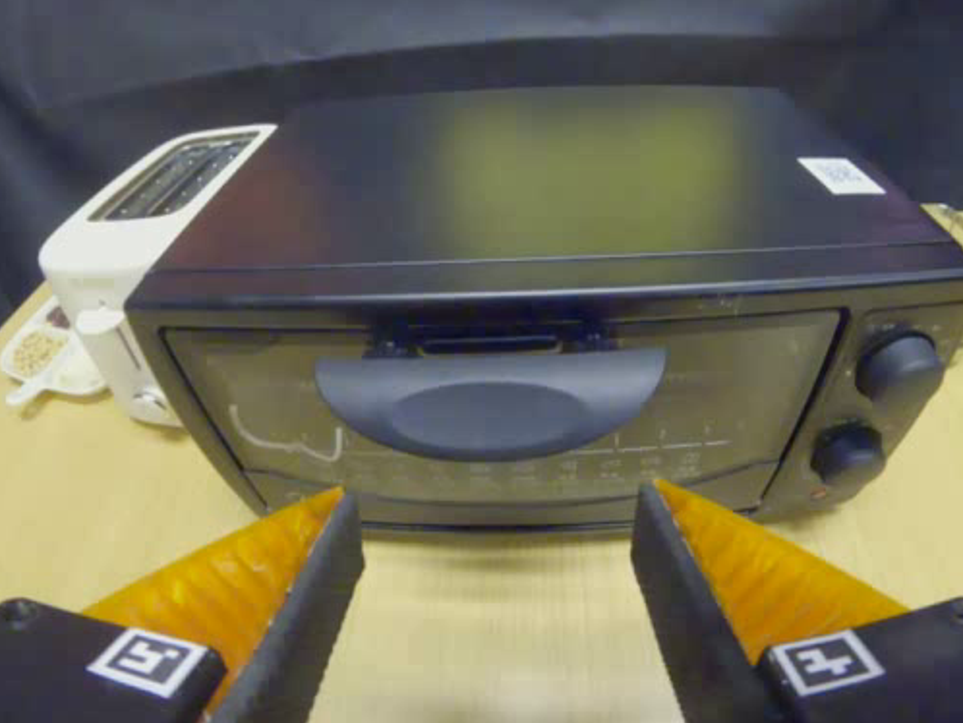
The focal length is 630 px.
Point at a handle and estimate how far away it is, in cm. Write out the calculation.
Location: (480, 404)
Edge pixels: (334, 412), (644, 402)
Span in the image = sqrt((644 - 334)^2 + (412 - 402)^2) = 310 px
Physical span ≈ 9.4 cm
Depth = focal length * physical span / span in the image = 630 * 9.4 / 310 = 19.1 cm
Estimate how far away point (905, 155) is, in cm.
65.4
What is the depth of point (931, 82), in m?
0.603
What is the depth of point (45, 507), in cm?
31.0
